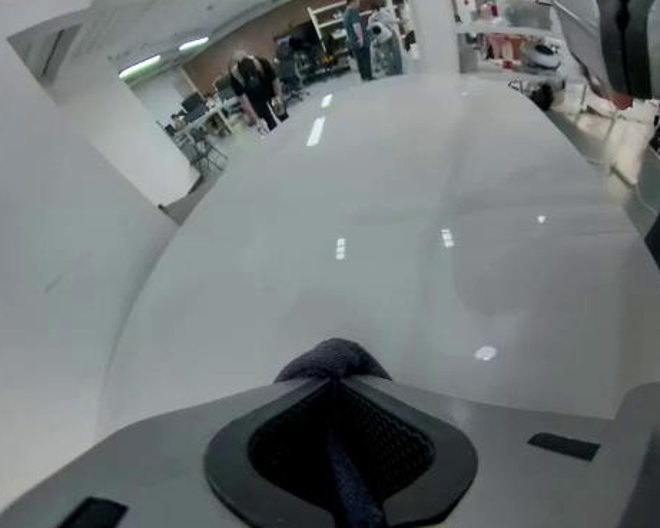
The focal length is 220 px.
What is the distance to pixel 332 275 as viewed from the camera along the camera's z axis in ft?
0.486

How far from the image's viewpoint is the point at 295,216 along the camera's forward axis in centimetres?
19.7

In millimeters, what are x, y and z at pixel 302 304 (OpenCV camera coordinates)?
(-18, 27, 143)

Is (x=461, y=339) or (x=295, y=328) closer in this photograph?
(x=461, y=339)

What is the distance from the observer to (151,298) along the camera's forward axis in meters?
0.214

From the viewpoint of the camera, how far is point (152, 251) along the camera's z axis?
0.855 ft

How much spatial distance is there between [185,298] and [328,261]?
15.1 cm

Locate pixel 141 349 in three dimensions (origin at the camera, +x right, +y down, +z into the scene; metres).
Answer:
(-0.197, 0.088, 0.173)

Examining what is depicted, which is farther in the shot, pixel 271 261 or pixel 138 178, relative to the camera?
pixel 138 178

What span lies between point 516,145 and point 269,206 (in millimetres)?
262

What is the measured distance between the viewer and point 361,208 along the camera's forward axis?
17.5cm

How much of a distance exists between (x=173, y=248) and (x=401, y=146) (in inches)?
12.12

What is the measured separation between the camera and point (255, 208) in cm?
23.1

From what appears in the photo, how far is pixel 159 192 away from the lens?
264.2 centimetres

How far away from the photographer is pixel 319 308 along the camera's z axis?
0.137 metres

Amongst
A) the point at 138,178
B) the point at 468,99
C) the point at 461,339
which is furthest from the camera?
the point at 138,178

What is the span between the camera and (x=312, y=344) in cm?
12.5

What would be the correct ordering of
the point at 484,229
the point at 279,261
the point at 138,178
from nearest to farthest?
the point at 484,229, the point at 279,261, the point at 138,178

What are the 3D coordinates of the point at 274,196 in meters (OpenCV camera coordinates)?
(-0.062, -0.075, 0.230)

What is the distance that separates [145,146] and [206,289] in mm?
3815

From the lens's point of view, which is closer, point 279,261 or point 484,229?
point 484,229

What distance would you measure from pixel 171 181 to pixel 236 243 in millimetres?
3780

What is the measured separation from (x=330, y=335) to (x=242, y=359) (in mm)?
64
